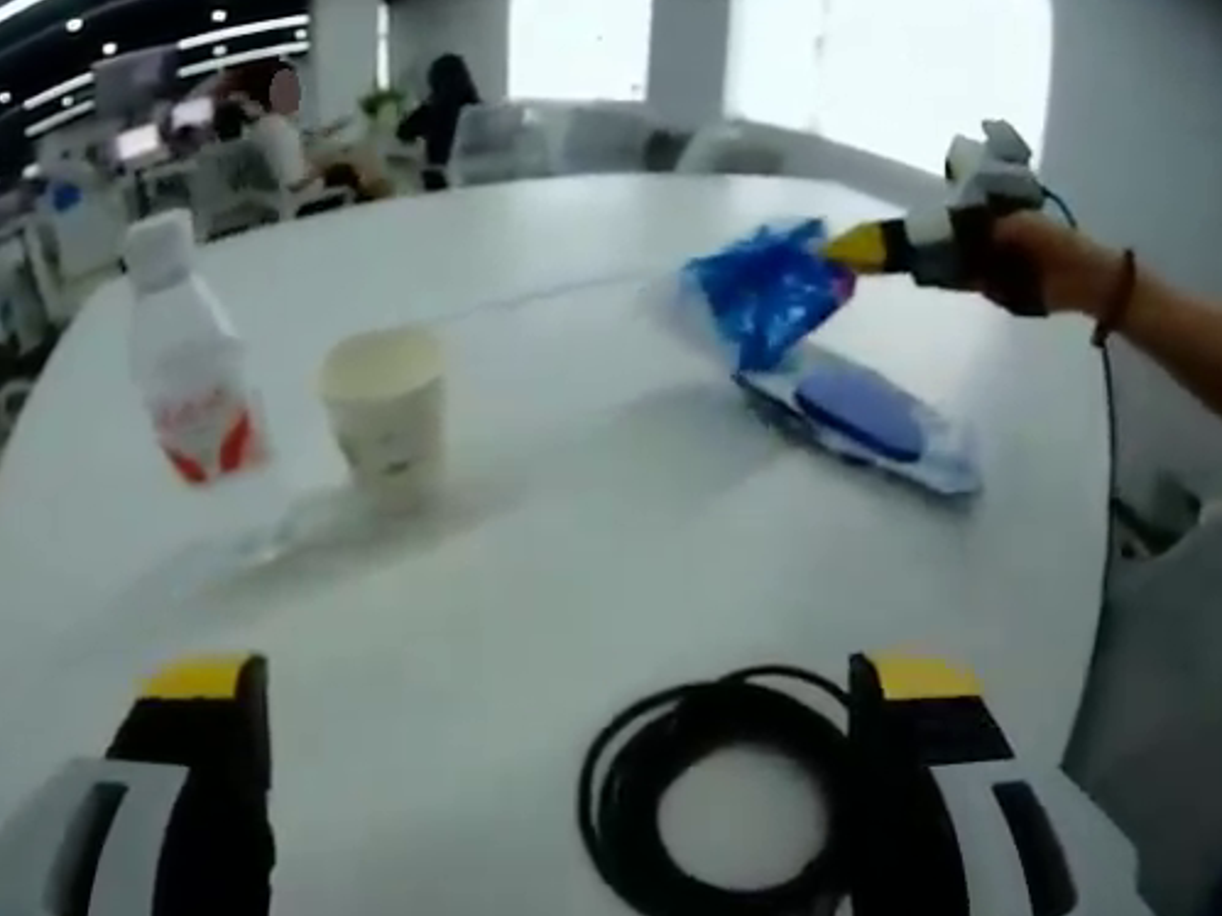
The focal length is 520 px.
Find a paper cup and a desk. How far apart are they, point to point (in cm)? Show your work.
Paper cup: at (383, 410), depth ~ 22.5 cm
Desk: at (559, 527), depth ~ 26.7 cm
Gap across the image ~ 9.9 cm
Depth gap = 26.7 - 22.5 = 4.2 cm
Distance = sqrt(gap across the image**2 + depth gap**2) = sqrt(9.9**2 + 4.2**2) = 10.8 cm
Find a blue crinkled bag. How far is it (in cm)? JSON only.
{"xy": [775, 290], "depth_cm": 30.6}
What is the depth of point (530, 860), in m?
0.14
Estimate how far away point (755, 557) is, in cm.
25.2
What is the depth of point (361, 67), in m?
4.01
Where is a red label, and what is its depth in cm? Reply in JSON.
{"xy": [206, 442], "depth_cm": 18.4}
